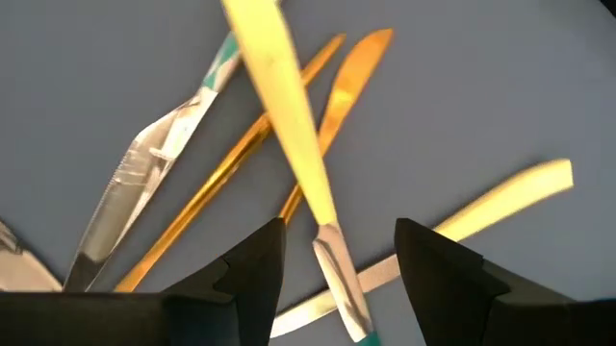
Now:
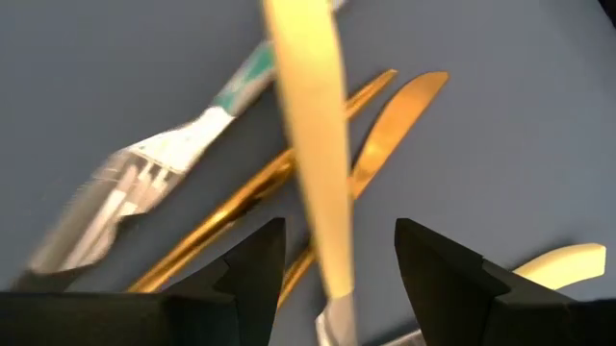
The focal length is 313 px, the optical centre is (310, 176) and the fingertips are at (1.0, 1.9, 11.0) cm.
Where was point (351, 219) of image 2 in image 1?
[325, 168]
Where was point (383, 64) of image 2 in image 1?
[332, 30]
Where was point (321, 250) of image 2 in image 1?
[305, 193]
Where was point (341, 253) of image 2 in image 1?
[321, 196]
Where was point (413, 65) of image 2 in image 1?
[360, 24]
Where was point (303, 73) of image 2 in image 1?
[262, 59]
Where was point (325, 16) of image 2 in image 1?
[274, 11]
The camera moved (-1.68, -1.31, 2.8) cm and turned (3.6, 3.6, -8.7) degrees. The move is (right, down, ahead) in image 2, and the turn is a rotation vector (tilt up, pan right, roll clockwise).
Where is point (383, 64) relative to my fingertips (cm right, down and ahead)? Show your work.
Match in image 1: (332, 30)
Lens distortion: small
With the camera's turn undone = (332, 30) rotated by (-3.6, -3.6, 8.7) degrees = (332, 57)
Shift in x = 332 - 383 = -51 px
Pixels from centre = 332 - 310 = 22 px
Depth = (focal length * move right - pixels from centre * move ahead) / shift = (313 * (-1.68) - 22 * 2.8) / (-51) = (-525.84 - 61.6) / (-51) = -587.44 / (-51) = 11.5 cm
Right of the camera = (x - centre x) * depth / focal length = (383 - 310) * 11.5 / 313 = 2.7 cm
Down from the camera = (y - centre y) * depth / focal length = (64 - 176) * 11.5 / 313 = -4.1 cm
Offset = (right, down, depth) - fingertips = (2.7, -4.1, 11.5) - (1.0, 1.9, 11.0) = (1.7, -6.0, 0.5) cm
If I closed now, would that point be between the fingertips? no
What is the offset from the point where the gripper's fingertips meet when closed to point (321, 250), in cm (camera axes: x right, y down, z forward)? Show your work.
Match in image 1: (305, 193)
Lens distortion: small
With the camera's turn undone = (305, 193) rotated by (-3.6, -3.6, 8.7) degrees = (281, 210)
Shift in x = 281 - 321 = -40 px
Pixels from centre = 281 - 310 = -29 px
Depth = (focal length * move right - pixels from centre * move ahead) / shift = (313 * (-1.68) - (-29) * 2.8) / (-40) = (-525.84 - (-81.2)) / (-40) = -444.64 / (-40) = 11.1 cm
Right of the camera = (x - centre x) * depth / focal length = (321 - 310) * 11.1 / 313 = 0.4 cm
Down from the camera = (y - centre y) * depth / focal length = (250 - 176) * 11.1 / 313 = 2.6 cm
Offset = (right, down, depth) - fingertips = (0.4, 2.6, 11.1) - (1.0, 1.9, 11.0) = (-0.6, 0.7, 0.1) cm
If I closed now, would that point be between the fingertips? yes
